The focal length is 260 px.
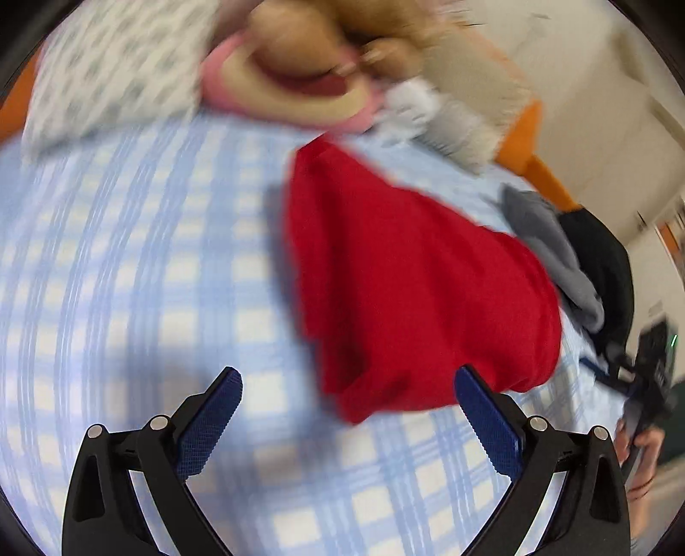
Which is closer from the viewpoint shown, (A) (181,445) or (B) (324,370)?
(A) (181,445)

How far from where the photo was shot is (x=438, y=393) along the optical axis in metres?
0.173

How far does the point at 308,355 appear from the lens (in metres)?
0.208

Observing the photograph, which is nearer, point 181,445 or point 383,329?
point 181,445

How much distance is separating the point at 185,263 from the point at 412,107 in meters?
0.489

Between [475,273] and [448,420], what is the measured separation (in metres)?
0.139

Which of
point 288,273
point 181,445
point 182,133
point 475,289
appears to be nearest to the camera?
point 181,445

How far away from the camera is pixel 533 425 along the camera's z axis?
2.54 inches

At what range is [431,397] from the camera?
173 mm

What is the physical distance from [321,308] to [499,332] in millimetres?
148

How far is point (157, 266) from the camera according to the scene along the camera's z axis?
19.7 centimetres

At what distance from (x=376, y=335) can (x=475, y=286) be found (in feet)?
0.321

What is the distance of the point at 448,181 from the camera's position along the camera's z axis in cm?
53.5

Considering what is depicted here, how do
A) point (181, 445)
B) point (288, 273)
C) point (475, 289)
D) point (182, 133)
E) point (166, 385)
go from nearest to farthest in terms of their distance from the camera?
point (181, 445), point (166, 385), point (475, 289), point (288, 273), point (182, 133)

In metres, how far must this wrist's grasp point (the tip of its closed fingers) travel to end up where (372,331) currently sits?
0.039

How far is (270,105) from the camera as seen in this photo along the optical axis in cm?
33.0

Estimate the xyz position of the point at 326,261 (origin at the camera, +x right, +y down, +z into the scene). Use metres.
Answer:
(-0.013, -0.025, 0.190)

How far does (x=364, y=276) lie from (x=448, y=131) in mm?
547

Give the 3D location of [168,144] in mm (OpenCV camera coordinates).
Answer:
(-260, -223, 277)

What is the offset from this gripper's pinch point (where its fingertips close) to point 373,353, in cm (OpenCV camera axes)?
(1.7, 0.1, 2.9)

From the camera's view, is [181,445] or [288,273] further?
[288,273]

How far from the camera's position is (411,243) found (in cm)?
19.4

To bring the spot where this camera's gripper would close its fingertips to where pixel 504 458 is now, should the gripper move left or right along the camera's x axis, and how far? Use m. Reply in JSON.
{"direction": "right", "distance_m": 0.054}

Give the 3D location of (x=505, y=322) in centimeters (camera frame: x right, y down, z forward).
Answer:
(13.6, 2.3, 19.6)

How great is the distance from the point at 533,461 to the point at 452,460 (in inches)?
7.43

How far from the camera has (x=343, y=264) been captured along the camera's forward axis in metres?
0.182

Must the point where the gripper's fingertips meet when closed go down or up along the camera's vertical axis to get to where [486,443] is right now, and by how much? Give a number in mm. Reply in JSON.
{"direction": "down", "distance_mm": 21}
